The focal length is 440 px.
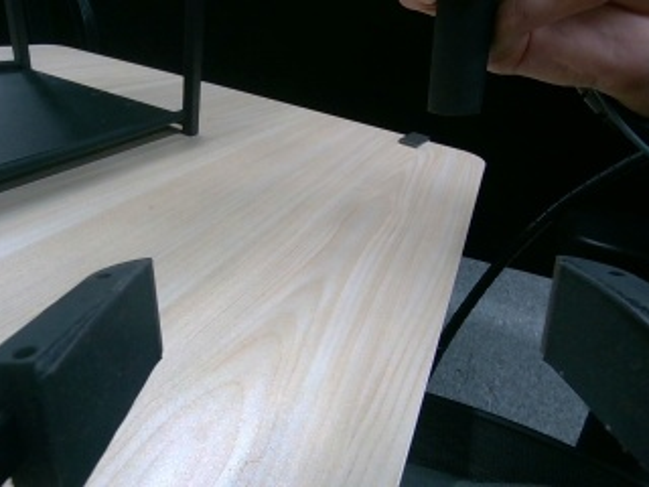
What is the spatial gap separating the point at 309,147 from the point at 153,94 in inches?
7.38

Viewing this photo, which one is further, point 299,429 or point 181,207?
point 181,207

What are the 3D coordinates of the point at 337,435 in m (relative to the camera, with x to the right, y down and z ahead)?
(0.004, 0.056, 0.128)

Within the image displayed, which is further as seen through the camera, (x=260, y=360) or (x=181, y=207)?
(x=181, y=207)

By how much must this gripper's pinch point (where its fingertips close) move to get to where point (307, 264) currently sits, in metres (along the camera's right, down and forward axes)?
(-0.016, 0.002, 0.092)

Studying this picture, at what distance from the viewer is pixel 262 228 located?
23.0cm

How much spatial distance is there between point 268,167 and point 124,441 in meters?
0.22

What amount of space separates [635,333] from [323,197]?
21.8 cm

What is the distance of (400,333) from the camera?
0.17 meters

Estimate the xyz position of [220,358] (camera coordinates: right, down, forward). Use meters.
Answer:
(-0.035, 0.038, 0.146)

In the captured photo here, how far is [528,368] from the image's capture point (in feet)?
3.63

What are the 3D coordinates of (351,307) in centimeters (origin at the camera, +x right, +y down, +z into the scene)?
(1.1, 2.7, 18.4)

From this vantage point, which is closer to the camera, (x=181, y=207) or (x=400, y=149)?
(x=181, y=207)

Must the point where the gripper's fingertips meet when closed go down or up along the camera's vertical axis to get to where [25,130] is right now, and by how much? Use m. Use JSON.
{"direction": "up", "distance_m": 0.079}

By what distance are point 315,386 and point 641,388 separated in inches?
3.70

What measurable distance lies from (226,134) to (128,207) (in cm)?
15.4

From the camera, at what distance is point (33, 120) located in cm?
29.3

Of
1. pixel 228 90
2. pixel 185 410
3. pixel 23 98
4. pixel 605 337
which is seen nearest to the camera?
pixel 605 337

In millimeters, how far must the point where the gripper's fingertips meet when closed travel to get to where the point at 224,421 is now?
58

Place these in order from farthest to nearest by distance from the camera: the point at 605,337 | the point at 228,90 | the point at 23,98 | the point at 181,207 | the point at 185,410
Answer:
the point at 228,90, the point at 23,98, the point at 181,207, the point at 185,410, the point at 605,337

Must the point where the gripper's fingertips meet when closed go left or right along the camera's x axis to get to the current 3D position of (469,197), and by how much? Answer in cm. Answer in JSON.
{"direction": "right", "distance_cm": 9.7}

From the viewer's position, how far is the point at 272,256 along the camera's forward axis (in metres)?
0.21

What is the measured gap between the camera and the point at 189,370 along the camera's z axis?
14.0 cm

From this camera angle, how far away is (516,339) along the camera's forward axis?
1.19m

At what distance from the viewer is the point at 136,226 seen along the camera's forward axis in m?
0.21

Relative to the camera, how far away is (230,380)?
0.14m

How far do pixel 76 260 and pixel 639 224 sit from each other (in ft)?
1.11
